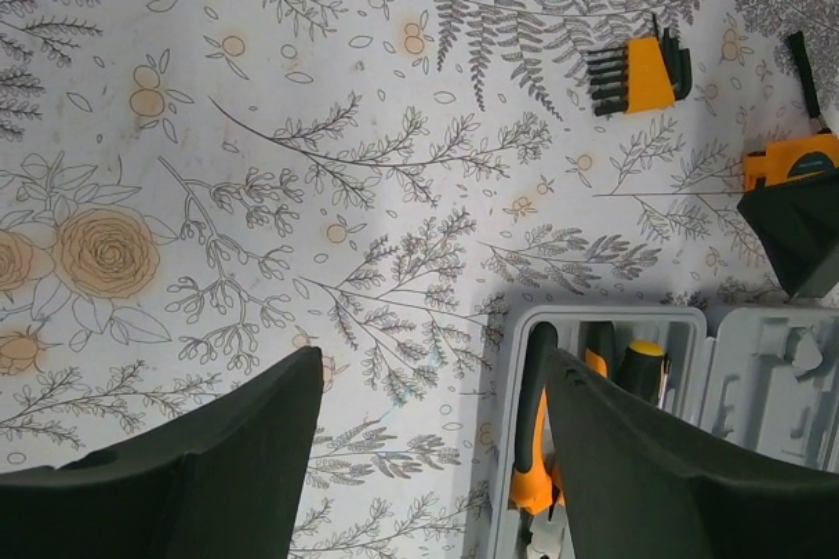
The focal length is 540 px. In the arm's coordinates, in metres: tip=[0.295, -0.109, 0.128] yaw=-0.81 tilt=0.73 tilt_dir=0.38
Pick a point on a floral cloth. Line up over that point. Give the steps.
Floral cloth: pixel (271, 152)
Spot straight below the gripper: (357, 281)
Gap right in the picture ≈ -0.038 m
Gap up in the picture ≈ 0.061 m
Picture right, in the arm's axes = (cos(yaw), sin(yaw)) = (cos(-0.81), sin(-0.81)) = (0.689, -0.724)
Picture up, in the arm's axes = (-sin(yaw), cos(yaw)) = (0.724, 0.689)
Move = gap right * picture right + gap up * picture up = -0.038 * (0.689, -0.724) + 0.061 * (0.724, 0.689) = (0.018, 0.070) m
New position = tip + move = (0.295, -0.109) + (0.018, 0.070) = (0.313, -0.039) m
Length of the move = sqrt(0.018^2 + 0.070^2) = 0.072 m
Lined up to begin with (within 0.02 m)? 0.072 >= 0.02, so no
